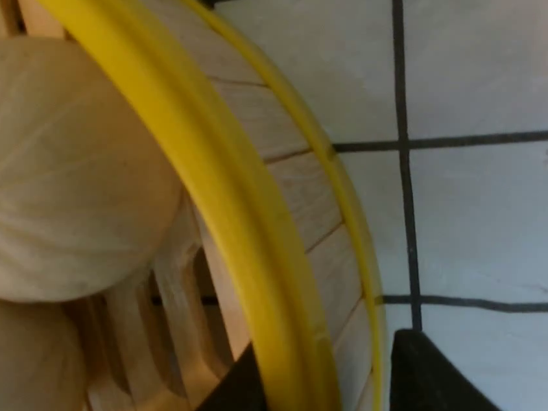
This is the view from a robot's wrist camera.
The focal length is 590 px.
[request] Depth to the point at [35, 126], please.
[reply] 0.102m
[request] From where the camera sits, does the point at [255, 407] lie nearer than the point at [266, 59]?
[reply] yes
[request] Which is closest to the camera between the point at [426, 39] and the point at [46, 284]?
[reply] the point at [46, 284]
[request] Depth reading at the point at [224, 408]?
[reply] 0.086m
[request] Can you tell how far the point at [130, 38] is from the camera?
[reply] 0.084m
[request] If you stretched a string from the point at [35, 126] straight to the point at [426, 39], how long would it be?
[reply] 0.085m
